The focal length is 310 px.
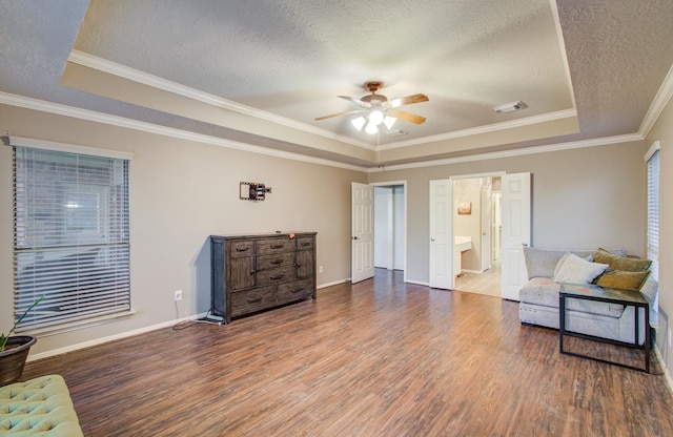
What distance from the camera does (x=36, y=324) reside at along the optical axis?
114 inches

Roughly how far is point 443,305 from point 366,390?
105 inches

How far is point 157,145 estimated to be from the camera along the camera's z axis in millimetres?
3678

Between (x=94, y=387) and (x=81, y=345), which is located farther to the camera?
(x=81, y=345)

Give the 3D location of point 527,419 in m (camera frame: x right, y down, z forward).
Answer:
(1.28, 1.35, 2.07)

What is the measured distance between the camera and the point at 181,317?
3.91 metres

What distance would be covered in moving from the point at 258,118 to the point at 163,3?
2.04m

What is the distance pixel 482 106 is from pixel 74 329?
16.8 feet

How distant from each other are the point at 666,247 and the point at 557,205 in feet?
6.82

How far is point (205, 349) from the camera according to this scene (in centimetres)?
318

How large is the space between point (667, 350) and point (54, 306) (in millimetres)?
5506

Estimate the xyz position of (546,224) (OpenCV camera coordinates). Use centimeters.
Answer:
(318, 9, 468)

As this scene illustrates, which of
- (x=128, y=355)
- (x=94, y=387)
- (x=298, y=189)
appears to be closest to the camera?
(x=94, y=387)

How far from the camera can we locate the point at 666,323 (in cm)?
260

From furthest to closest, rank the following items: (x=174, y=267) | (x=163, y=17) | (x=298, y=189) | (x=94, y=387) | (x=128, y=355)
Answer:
(x=298, y=189)
(x=174, y=267)
(x=128, y=355)
(x=94, y=387)
(x=163, y=17)

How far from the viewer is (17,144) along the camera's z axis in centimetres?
279

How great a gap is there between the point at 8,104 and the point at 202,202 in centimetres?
195

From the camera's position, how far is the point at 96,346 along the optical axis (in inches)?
127

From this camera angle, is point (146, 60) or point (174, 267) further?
point (174, 267)

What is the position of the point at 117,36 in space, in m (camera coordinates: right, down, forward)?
(-1.65, -1.37, 2.32)

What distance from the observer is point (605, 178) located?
14.0 feet

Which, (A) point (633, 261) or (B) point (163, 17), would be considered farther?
(A) point (633, 261)

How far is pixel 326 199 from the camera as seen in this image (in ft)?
19.3
